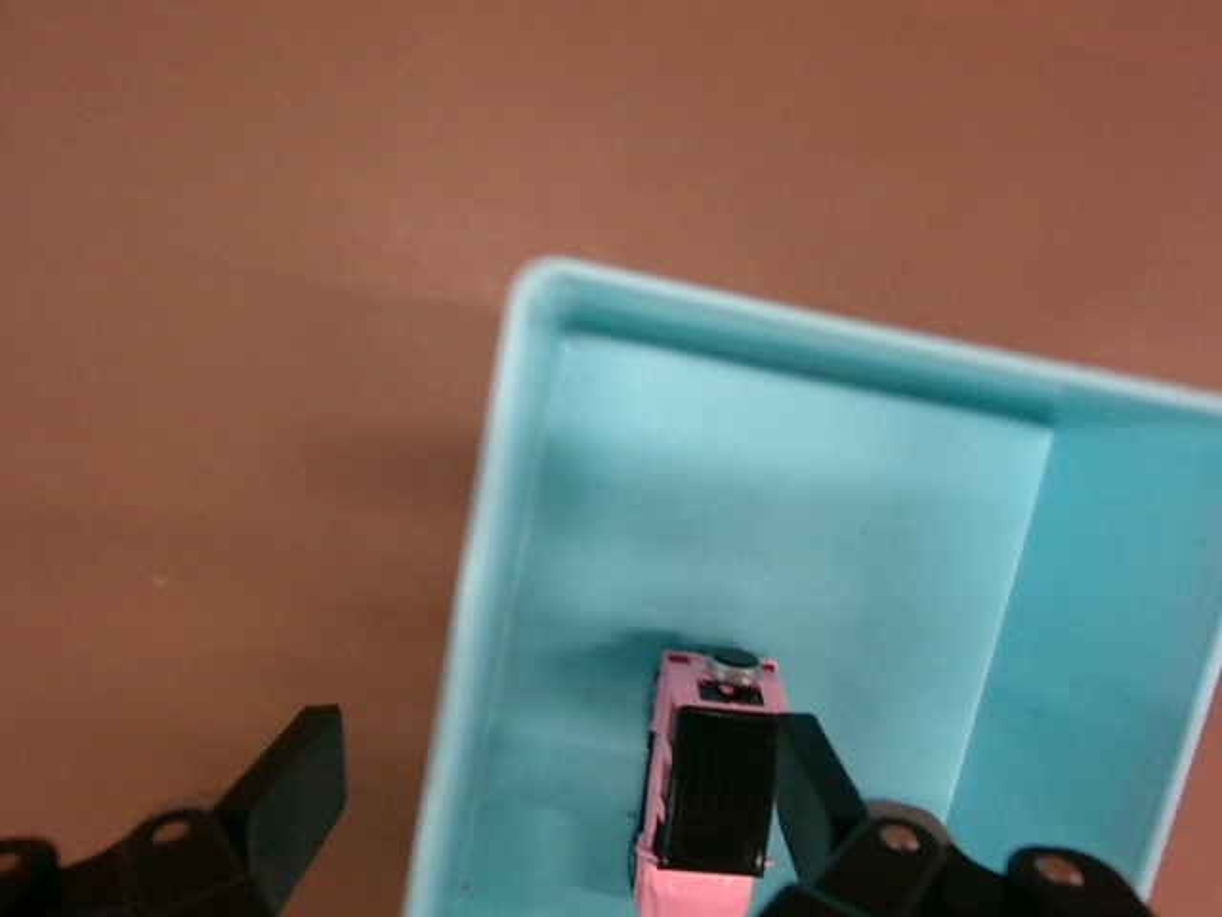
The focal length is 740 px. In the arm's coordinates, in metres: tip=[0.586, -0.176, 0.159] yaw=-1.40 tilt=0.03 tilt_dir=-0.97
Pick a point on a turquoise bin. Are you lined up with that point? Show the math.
Turquoise bin: at (965, 539)
Spot straight below the gripper: (578, 561)
Gap right in the picture ≈ 0.170 m
Gap up in the picture ≈ 0.007 m
Picture right, in the arm's axes = (cos(yaw), sin(yaw)) = (cos(-1.40), sin(-1.40)) = (0.170, -0.985)
Picture up, in the arm's axes = (-sin(yaw), cos(yaw)) = (0.985, 0.170)
Move = gap right × picture right + gap up × picture up = 0.170 × (0.170, -0.985) + 0.007 × (0.985, 0.170) = (0.036, -0.166) m
New position = tip + move = (0.586, -0.176) + (0.036, -0.166) = (0.622, -0.342) m
Length of the move = √(0.036² + (-0.166)²) = 0.170 m
Lined up (within 0.02 m)? 0.170 ≥ 0.02, so no
